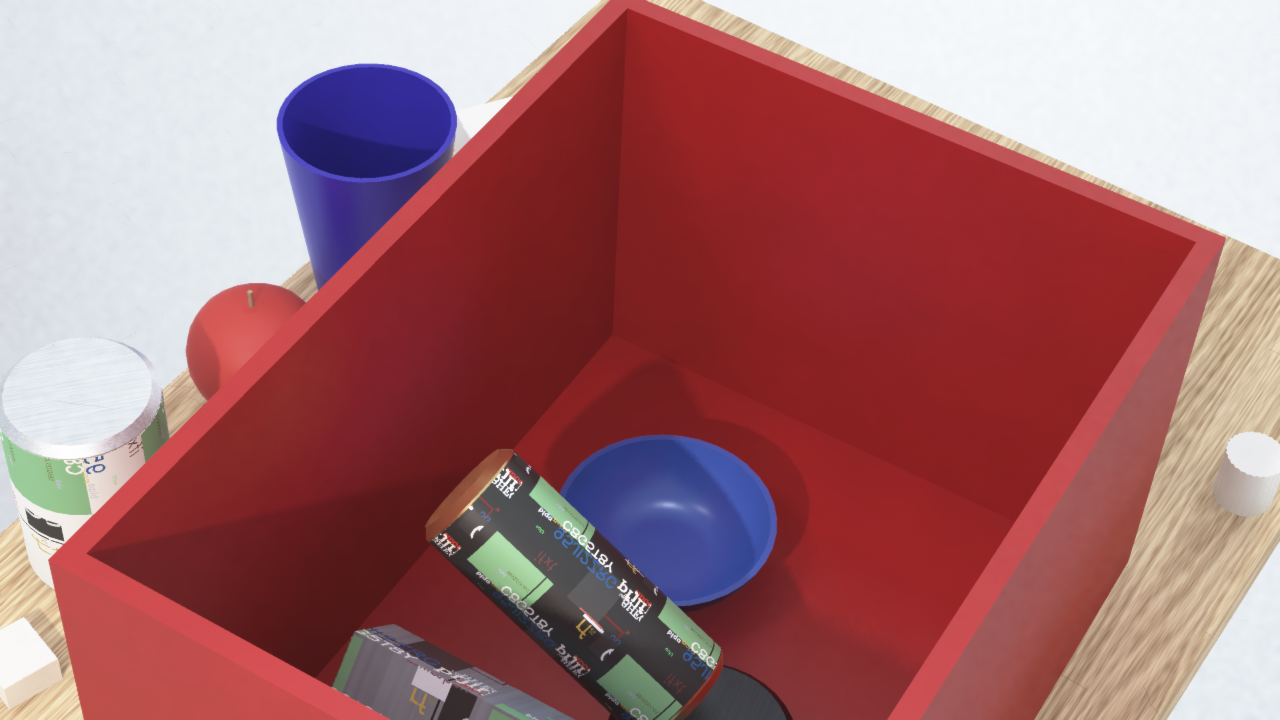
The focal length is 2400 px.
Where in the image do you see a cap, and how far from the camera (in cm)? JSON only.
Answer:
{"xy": [1248, 474], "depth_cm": 117.8}

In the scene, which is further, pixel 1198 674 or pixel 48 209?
pixel 48 209

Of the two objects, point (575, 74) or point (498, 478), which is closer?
point (498, 478)

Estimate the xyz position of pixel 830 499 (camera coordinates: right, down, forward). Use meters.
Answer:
(0.094, 0.069, 1.192)

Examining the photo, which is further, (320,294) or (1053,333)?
(1053,333)

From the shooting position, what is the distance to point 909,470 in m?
1.21

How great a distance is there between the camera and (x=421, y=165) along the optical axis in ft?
3.89

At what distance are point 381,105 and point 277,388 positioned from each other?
0.33 meters

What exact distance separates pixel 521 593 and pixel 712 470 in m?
0.19

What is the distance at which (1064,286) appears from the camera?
1.07 metres

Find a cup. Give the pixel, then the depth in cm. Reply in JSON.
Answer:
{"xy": [360, 142], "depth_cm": 126.3}

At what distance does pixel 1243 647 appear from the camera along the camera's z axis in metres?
2.24

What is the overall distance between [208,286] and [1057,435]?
1526 millimetres

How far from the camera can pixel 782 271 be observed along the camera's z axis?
116.2cm

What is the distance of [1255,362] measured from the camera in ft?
4.17

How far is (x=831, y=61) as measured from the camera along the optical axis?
56.24 inches

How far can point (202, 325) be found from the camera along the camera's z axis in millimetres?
1183

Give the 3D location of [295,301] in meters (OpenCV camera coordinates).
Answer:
(-0.171, -0.029, 1.194)

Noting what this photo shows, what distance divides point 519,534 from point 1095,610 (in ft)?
1.00
